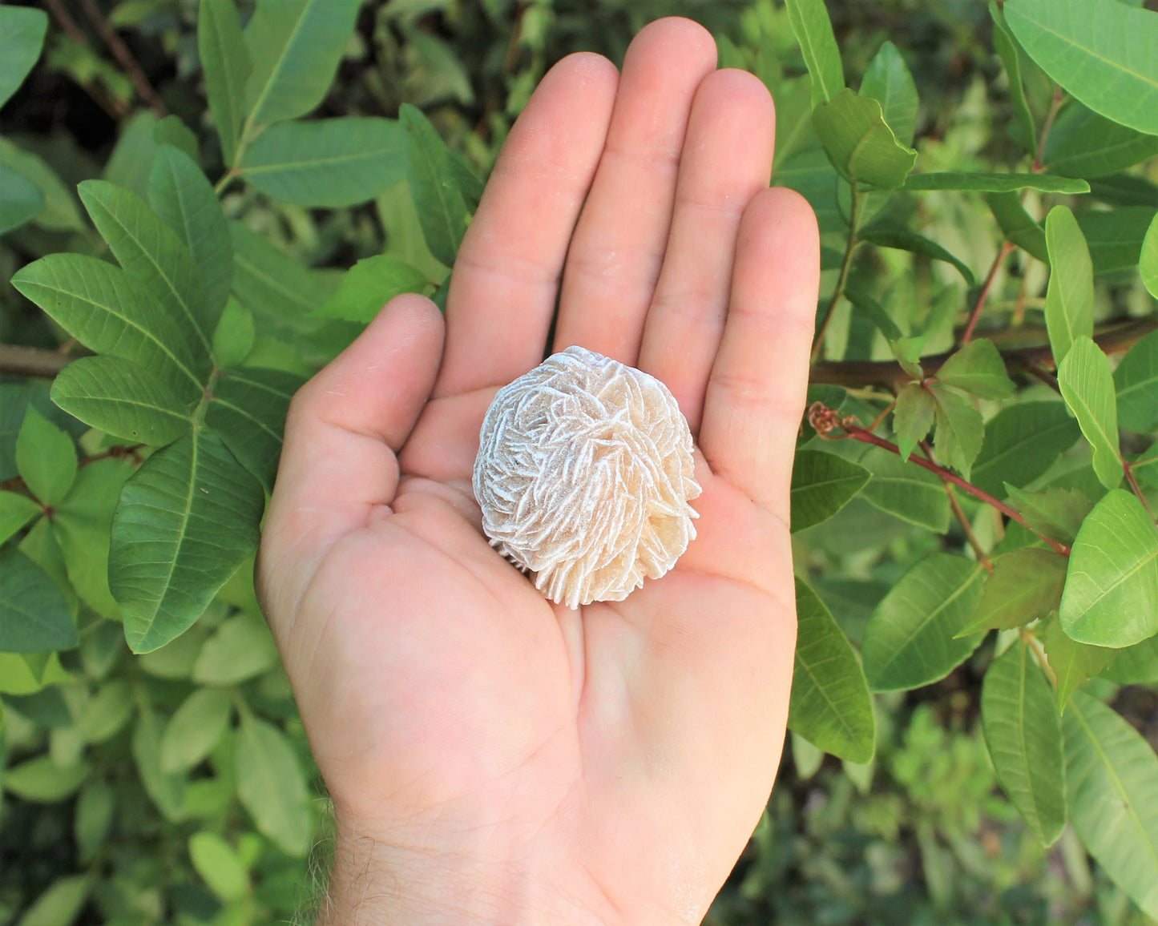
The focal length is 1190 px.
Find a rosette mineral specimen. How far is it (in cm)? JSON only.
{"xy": [587, 477], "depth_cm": 26.4}
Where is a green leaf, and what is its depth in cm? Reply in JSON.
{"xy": [181, 536], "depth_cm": 23.3}
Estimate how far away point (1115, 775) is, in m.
0.274
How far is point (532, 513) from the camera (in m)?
0.265
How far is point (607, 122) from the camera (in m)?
0.300
